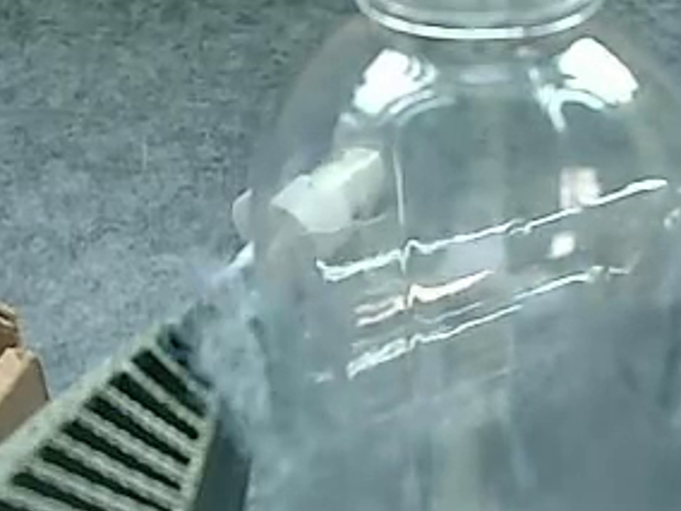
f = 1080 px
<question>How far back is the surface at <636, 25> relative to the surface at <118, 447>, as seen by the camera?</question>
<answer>203 mm</answer>
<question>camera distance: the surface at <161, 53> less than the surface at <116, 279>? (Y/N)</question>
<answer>N</answer>
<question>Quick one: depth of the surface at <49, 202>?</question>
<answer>262 mm</answer>
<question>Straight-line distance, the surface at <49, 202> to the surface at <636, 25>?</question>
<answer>172 mm</answer>
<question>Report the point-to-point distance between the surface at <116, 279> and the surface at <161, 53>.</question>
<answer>74 mm</answer>
